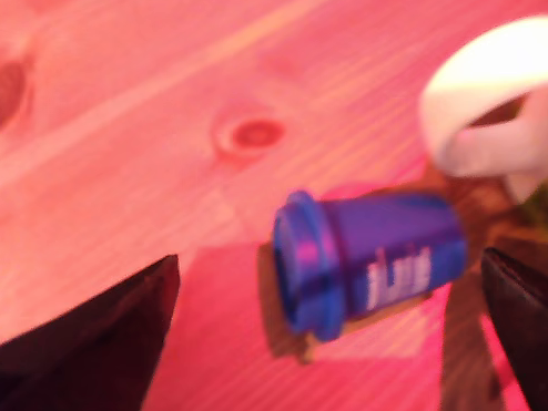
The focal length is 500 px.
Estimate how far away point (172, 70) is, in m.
0.17
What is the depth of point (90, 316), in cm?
9.5
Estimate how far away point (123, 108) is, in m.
0.16
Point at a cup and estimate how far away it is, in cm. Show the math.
Position in the image: (356, 256)
Endpoints: (276, 266), (464, 266)
Span in the image = 464 - 276 = 188 px
Physical span ≈ 4.6 cm
Distance = focal length * physical span / span in the image = 500 * 4.6 / 188 = 12.2 cm
